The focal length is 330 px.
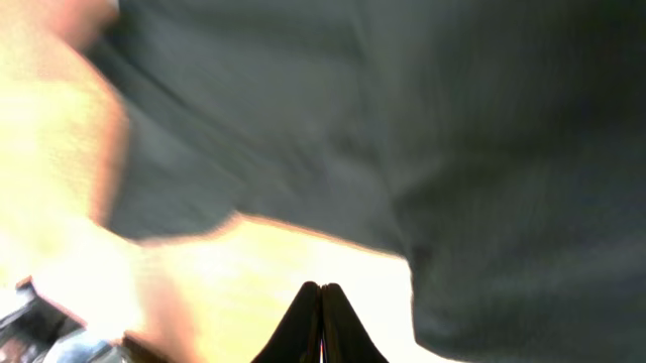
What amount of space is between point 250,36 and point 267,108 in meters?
0.04

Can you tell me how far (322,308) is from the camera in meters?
0.08

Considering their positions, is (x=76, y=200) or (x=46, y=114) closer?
(x=46, y=114)

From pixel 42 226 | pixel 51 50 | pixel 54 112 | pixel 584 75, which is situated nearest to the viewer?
pixel 584 75

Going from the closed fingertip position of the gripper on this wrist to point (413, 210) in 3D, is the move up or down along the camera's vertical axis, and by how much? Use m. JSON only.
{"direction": "up", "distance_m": 0.021}

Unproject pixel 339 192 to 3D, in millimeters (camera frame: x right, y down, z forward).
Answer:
(10, 6, 172)

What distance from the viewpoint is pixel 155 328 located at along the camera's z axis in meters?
0.42

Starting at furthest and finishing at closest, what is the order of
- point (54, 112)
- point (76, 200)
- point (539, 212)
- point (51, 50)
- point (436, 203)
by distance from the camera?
1. point (76, 200)
2. point (54, 112)
3. point (51, 50)
4. point (436, 203)
5. point (539, 212)

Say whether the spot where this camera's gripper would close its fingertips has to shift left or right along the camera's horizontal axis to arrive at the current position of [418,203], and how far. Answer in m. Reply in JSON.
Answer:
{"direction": "right", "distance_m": 0.045}

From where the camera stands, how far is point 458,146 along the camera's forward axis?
0.13 meters

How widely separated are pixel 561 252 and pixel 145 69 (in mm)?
250

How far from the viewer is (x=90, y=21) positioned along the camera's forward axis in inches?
8.95

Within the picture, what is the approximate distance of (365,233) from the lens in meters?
0.17

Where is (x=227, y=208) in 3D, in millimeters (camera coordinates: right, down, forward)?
(-65, 20, 231)

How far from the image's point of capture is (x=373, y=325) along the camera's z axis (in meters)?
0.20

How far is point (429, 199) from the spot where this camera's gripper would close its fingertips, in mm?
76

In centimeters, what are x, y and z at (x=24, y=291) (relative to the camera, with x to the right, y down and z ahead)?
(-63.3, 24.0, 69.6)

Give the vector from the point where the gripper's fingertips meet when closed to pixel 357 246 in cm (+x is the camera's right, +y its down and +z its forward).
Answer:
(2.1, 0.2, 8.7)

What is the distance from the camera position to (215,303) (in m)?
0.30

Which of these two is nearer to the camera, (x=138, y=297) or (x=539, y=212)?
(x=539, y=212)

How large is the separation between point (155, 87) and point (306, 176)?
12.5 centimetres

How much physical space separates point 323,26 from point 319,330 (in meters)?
0.12

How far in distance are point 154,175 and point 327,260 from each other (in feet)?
0.53

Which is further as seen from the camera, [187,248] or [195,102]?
[187,248]

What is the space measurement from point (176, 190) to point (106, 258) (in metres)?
0.24

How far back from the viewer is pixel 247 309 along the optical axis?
274mm

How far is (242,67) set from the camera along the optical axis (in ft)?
0.57
